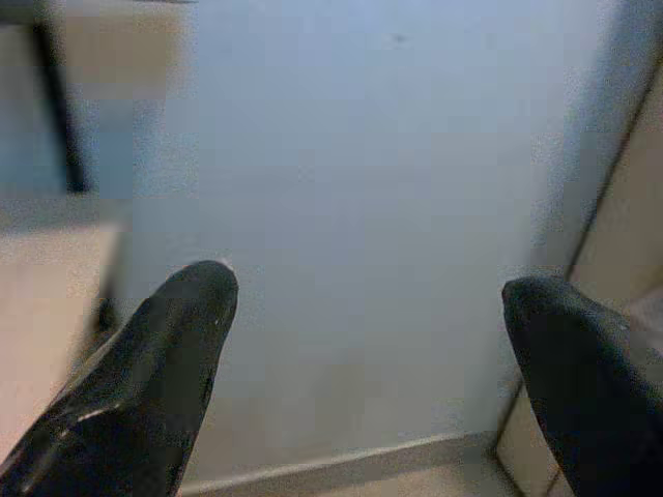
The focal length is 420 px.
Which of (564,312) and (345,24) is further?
(345,24)

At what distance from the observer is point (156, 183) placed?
469 mm

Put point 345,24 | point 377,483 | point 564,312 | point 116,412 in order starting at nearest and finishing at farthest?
point 116,412 < point 564,312 < point 345,24 < point 377,483

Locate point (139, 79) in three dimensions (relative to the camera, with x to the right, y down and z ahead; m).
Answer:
(-0.189, -0.163, 0.405)

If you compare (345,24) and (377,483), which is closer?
(345,24)

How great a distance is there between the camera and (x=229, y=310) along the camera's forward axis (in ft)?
0.309

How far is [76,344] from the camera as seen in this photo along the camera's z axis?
0.248m

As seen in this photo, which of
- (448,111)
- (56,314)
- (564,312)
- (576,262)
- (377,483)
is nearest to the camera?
(564,312)

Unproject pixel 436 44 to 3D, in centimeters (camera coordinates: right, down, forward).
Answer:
(11.3, -22.9, 47.1)

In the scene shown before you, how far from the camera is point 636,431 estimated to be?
60 mm

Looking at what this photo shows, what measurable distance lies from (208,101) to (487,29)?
12.68 inches

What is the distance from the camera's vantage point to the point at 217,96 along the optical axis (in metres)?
0.439

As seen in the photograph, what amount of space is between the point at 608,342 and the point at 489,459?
104.2cm

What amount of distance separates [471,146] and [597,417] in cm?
53.2

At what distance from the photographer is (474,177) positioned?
0.584m

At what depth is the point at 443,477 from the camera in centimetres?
90.6

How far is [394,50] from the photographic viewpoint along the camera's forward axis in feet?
1.516

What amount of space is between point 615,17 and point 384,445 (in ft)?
2.692

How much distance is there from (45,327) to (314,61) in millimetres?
348

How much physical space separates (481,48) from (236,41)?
0.277 m

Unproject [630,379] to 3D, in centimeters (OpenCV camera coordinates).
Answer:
(4.3, 1.9, 6.2)

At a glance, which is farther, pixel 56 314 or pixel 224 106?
pixel 224 106

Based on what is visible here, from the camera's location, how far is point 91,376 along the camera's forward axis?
6.1cm
